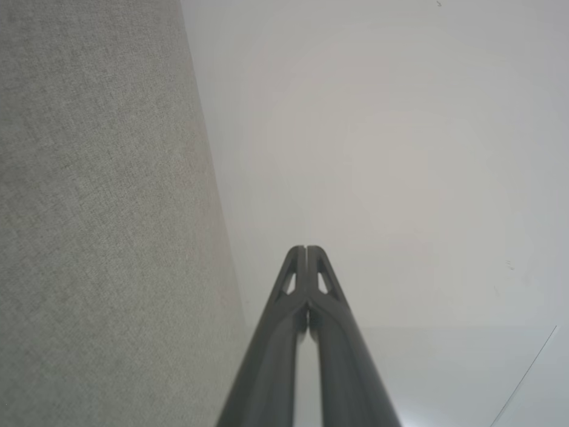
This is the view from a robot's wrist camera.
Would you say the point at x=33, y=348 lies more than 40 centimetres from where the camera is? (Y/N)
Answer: N
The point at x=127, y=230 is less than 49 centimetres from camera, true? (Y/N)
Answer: Y
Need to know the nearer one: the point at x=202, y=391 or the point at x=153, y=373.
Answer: the point at x=153, y=373
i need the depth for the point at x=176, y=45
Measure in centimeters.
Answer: around 30 centimetres
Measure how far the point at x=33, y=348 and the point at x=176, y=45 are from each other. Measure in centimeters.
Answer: around 28 centimetres
